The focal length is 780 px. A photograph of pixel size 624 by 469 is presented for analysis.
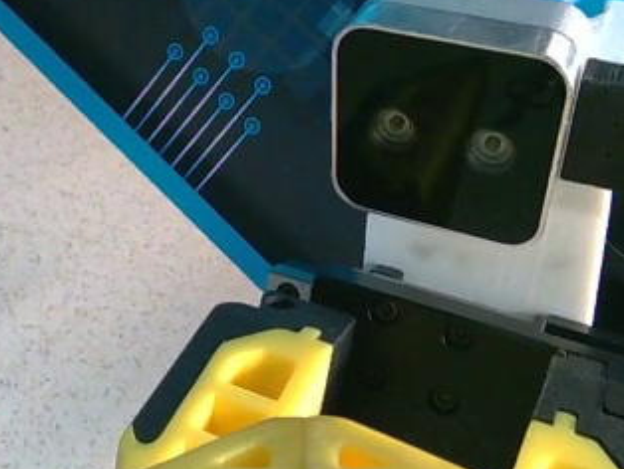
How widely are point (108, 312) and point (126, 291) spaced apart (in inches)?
1.30

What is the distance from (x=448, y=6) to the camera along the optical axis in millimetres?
139

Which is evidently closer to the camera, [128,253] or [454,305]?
[454,305]

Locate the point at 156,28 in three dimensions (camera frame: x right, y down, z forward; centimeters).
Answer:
(-16.2, -21.4, 78.6)

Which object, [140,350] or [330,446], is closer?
[330,446]

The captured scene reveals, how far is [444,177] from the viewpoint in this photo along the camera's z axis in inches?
5.88

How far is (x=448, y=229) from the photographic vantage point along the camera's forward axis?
0.157 m

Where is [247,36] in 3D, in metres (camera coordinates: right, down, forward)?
(-0.065, -0.198, 0.760)

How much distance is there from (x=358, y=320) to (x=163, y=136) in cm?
68.5

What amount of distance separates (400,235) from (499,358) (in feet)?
0.110

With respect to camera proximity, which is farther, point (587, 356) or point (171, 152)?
point (171, 152)

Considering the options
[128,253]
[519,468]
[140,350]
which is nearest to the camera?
[519,468]

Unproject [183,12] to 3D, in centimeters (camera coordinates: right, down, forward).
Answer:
(-13.1, -22.6, 77.2)

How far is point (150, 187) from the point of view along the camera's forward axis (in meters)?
0.746

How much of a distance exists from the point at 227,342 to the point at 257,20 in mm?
648

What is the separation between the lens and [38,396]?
0.489m

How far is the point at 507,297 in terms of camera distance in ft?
0.547

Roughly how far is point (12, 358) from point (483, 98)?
1.428 feet

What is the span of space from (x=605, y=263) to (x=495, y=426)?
0.256ft

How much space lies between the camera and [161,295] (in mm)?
645

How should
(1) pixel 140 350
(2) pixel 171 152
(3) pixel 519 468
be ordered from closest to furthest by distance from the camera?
1. (3) pixel 519 468
2. (1) pixel 140 350
3. (2) pixel 171 152

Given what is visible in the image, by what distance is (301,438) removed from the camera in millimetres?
85

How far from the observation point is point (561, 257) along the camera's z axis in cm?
15.7
